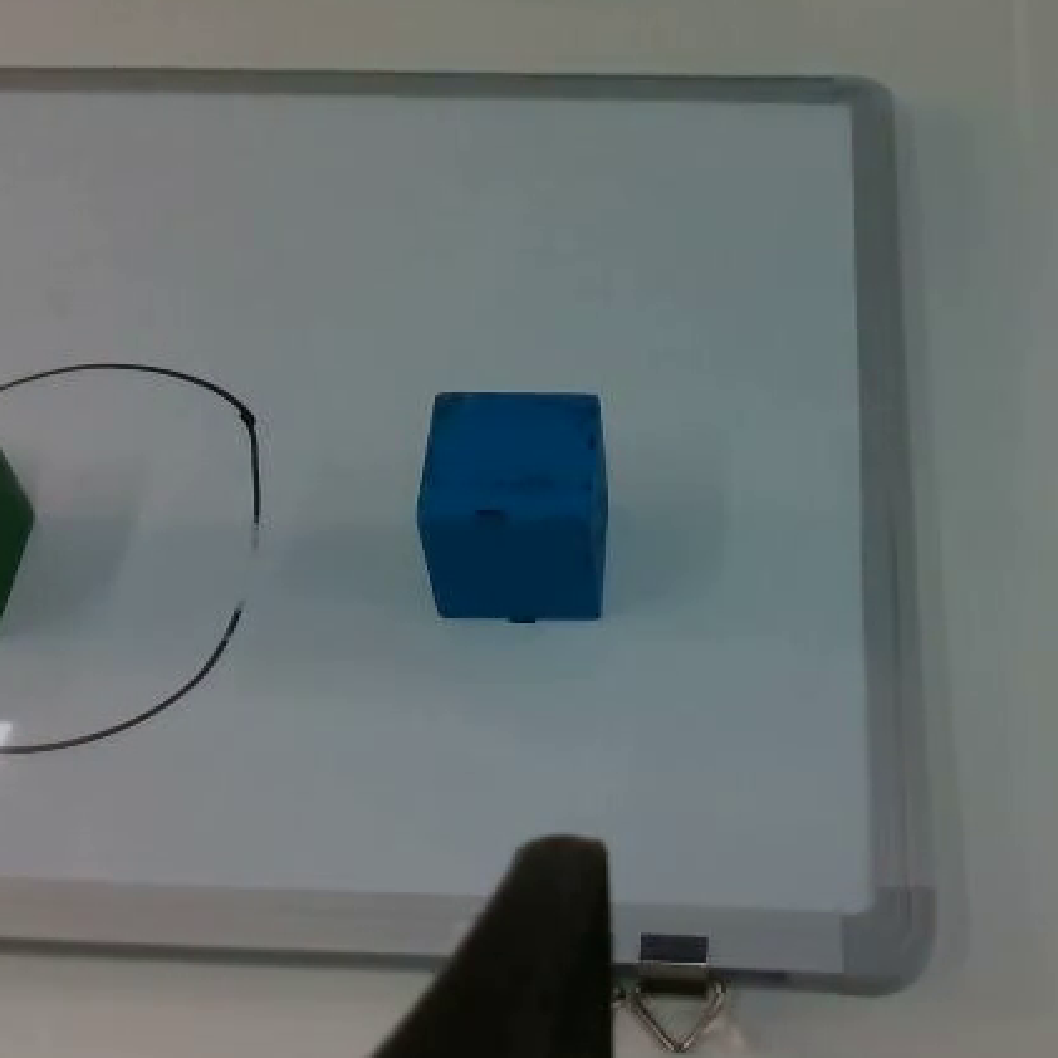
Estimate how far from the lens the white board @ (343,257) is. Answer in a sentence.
Relative to the camera, the white board @ (343,257) sits at a depth of 57.8 cm.

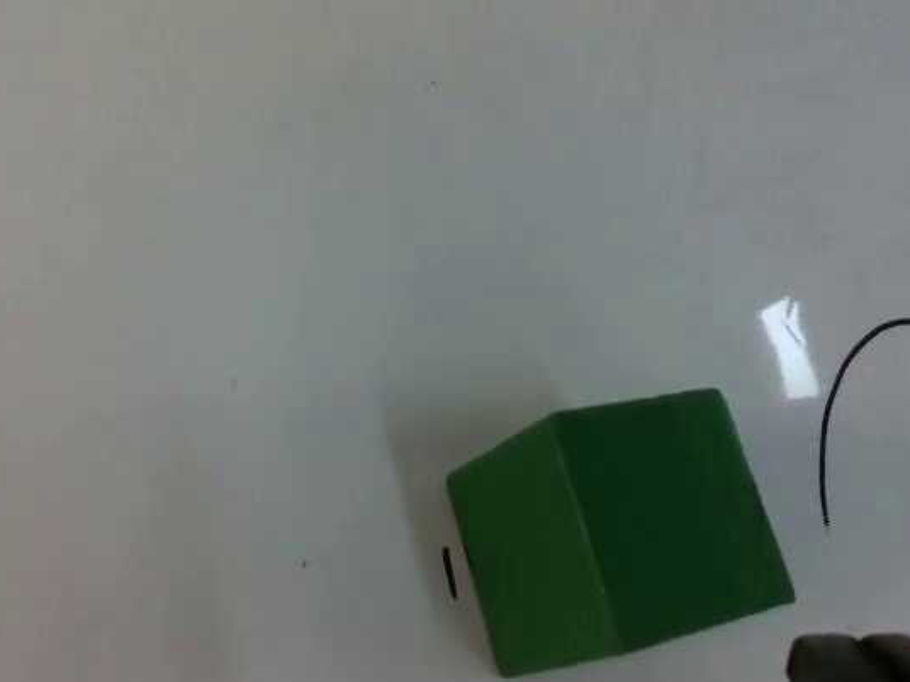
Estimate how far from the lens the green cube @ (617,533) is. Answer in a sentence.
Relative to the camera, the green cube @ (617,533) sits at a depth of 21.1 cm.

